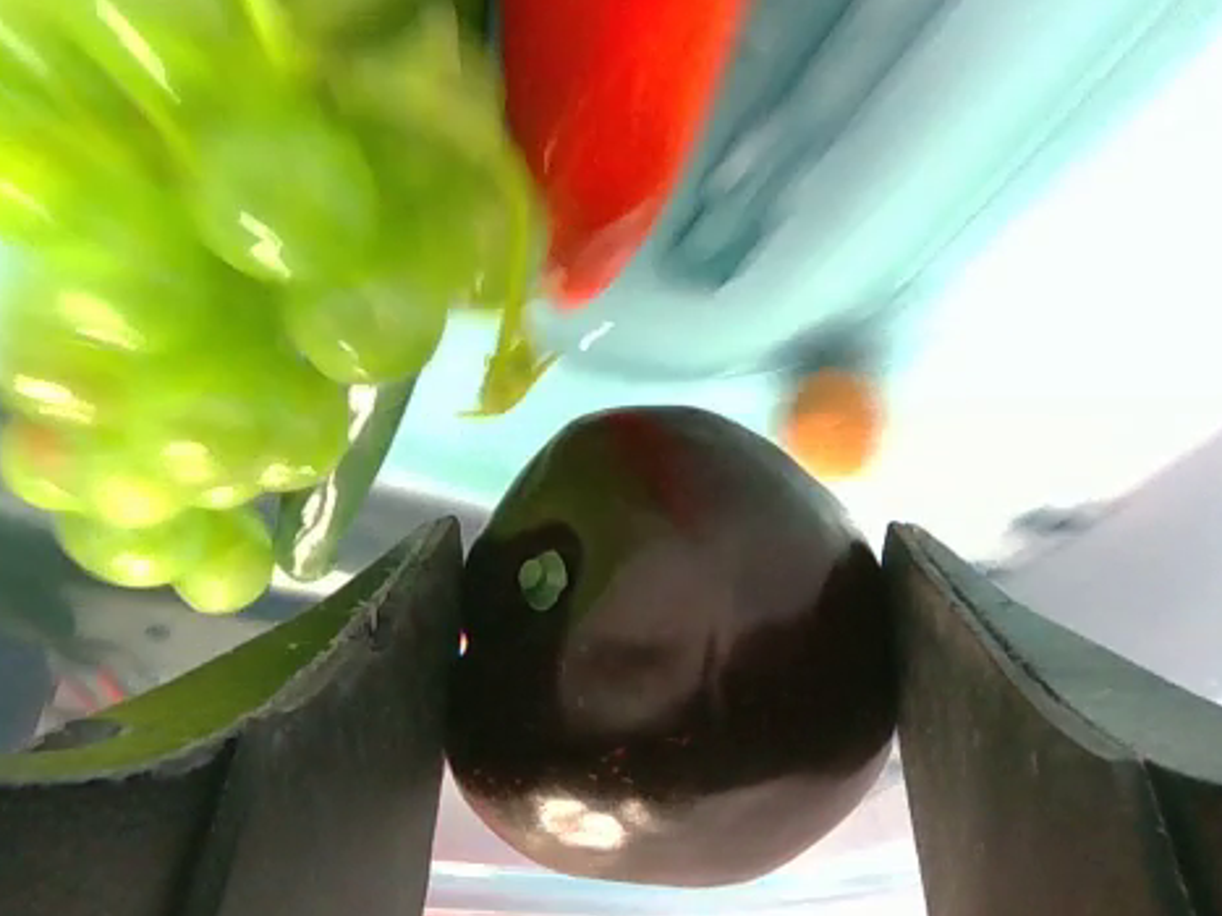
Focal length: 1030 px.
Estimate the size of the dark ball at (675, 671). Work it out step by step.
Physical size ≈ 6.3 cm
Opposite edges: (655, 882), (702, 411)
Apparent size = sqrt((702 - 655)^2 + (882 - 411)^2) = 473 px
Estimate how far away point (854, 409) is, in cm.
21.6
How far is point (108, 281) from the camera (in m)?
0.108
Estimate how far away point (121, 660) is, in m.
0.275
